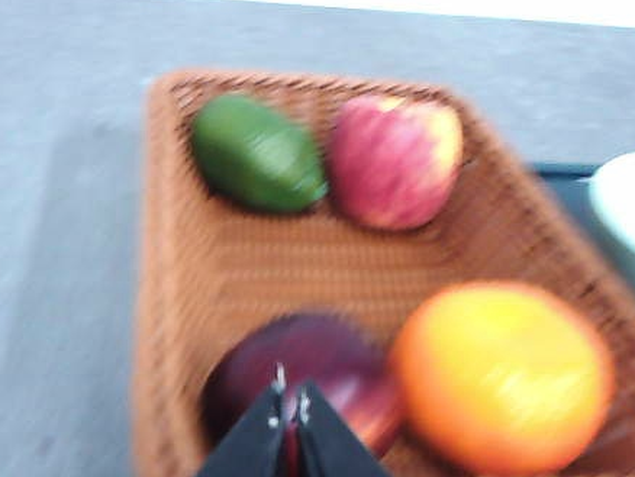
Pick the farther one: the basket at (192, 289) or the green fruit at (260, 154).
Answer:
The green fruit.
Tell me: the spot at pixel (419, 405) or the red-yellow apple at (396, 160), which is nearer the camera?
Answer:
The spot at pixel (419, 405).
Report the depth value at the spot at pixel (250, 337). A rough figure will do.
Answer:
9 inches.
